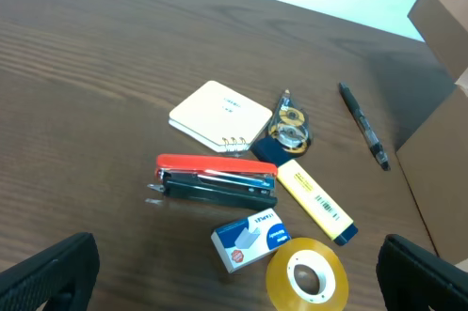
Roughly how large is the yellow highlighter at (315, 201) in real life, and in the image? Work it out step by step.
Physical size ≈ 11.5 cm
Opposite edges: (257, 141), (350, 238)
Size in the image = √((350 − 257)² + (238 − 141)²) = 134 px
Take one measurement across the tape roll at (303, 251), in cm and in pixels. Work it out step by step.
Physical size ≈ 5.8 cm
Opposite edges: (266, 274), (345, 274)
Size in the image = 345 − 266 = 79 px
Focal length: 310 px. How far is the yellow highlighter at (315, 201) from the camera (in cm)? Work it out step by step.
Depth = focal length × physical size / size in the image = 310 × 11.5 / 134 = 26.6 cm
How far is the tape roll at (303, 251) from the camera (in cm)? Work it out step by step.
Depth = focal length × physical size / size in the image = 310 × 5.8 / 79 = 22.8 cm
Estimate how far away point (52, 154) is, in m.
0.25
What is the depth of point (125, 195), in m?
0.24
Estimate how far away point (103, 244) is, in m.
0.21
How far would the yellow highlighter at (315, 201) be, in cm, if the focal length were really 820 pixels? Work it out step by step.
Depth = focal length × physical size / size in the image = 820 × 11.5 / 134 = 70.4 cm
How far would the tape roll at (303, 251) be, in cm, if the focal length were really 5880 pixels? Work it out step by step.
Depth = focal length × physical size / size in the image = 5880 × 5.8 / 79 = 431.7 cm
